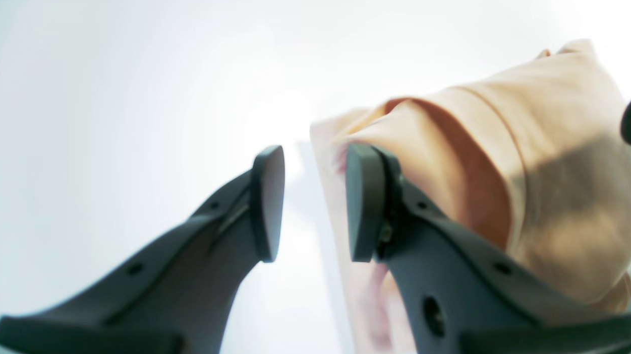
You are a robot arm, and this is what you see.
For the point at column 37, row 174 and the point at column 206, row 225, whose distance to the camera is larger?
The point at column 37, row 174
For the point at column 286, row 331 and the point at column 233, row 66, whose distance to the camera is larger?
The point at column 233, row 66
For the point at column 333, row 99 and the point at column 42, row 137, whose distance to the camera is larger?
The point at column 42, row 137
